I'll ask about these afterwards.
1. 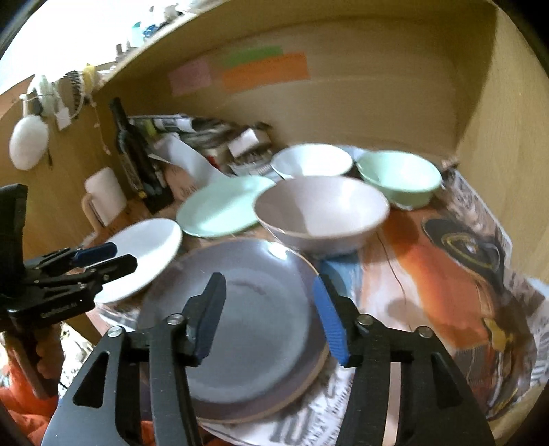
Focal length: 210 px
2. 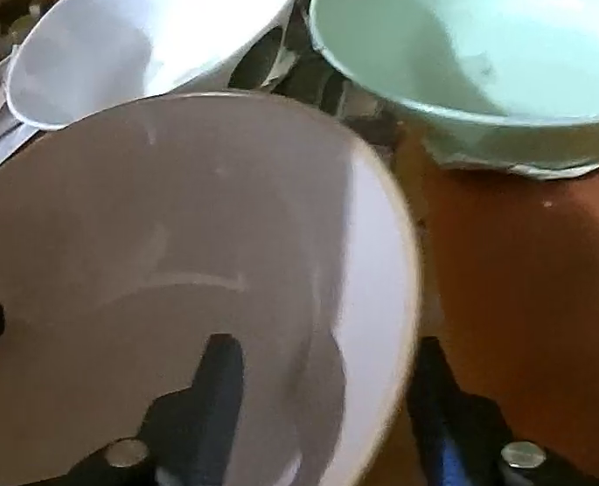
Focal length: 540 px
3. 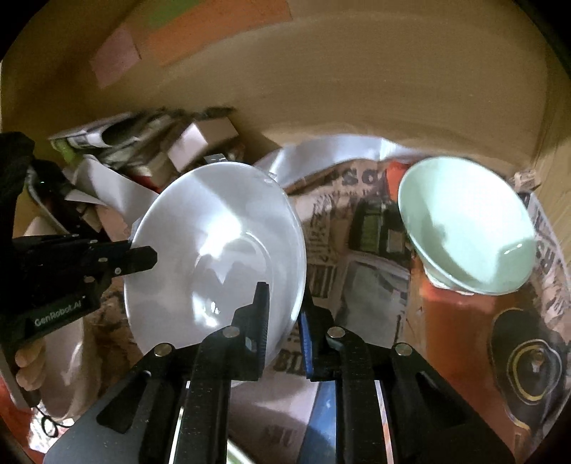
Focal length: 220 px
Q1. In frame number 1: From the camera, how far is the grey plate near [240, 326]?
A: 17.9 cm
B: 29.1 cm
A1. A: 17.9 cm

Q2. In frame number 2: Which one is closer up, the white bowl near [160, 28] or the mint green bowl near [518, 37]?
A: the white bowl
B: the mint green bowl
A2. B: the mint green bowl

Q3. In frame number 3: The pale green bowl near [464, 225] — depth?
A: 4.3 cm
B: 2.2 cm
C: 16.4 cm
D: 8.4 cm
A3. C: 16.4 cm

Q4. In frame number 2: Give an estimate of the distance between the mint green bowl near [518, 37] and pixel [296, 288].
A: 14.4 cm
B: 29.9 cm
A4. A: 14.4 cm

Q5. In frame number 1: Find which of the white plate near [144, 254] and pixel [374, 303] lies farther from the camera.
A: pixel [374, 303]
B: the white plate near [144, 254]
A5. B: the white plate near [144, 254]

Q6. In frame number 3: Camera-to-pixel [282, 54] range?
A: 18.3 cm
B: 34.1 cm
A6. A: 18.3 cm

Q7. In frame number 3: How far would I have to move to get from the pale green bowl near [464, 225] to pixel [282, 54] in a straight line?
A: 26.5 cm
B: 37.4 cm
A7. A: 26.5 cm

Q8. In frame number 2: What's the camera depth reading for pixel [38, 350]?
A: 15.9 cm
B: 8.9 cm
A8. A: 15.9 cm

